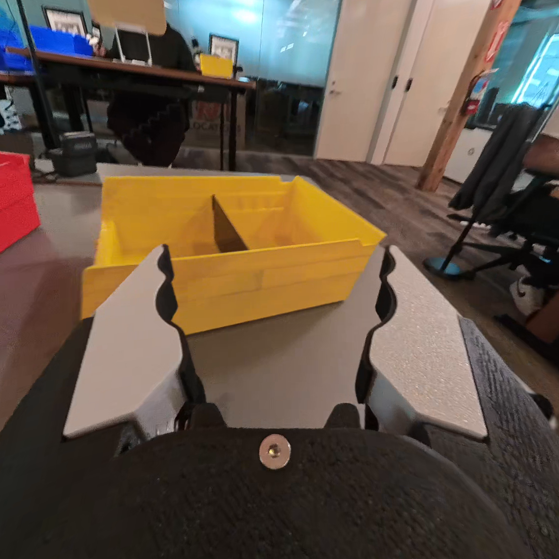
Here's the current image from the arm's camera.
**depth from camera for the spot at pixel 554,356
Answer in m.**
1.23

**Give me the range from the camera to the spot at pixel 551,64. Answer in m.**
3.75

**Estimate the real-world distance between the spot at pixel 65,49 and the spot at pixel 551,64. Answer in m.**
5.94

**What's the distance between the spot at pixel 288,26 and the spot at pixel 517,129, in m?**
3.04

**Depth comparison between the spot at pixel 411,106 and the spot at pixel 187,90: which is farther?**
spot at pixel 411,106

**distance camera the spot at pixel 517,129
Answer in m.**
1.43

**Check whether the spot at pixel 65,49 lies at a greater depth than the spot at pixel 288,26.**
nope

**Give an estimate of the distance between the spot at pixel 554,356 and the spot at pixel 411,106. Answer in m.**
4.11

